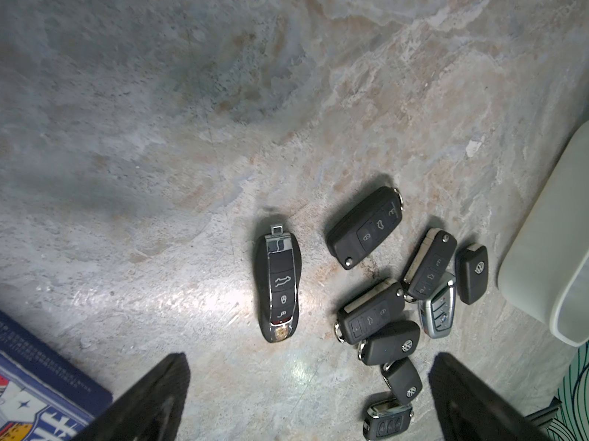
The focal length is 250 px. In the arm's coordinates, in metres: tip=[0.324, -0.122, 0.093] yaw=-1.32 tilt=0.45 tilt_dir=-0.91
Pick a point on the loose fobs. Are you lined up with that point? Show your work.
Loose fobs: pixel (278, 282)
Going straight down, the gripper lands at: (262, 278)
Offset right in the picture ≈ 0.008 m
Offset up in the picture ≈ -0.003 m
Picture right, in the arm's axes = (cos(yaw), sin(yaw)) = (cos(-1.32), sin(-1.32)) = (0.248, -0.969)
Picture up, in the arm's axes = (-sin(yaw), cos(yaw)) = (0.969, 0.248)
Move = offset right × picture right + offset up × picture up = 0.008 × (0.248, -0.969) + (-0.003) × (0.969, 0.248) = (-0.001, -0.008) m
Goal = tip + move = (0.324, -0.122) + (-0.001, -0.008) = (0.323, -0.130) m
Length of the move = √((-0.001)² + (-0.008)²) = 0.008 m
Lined up (within 0.02 m)? 0.008 < 0.02, so yes
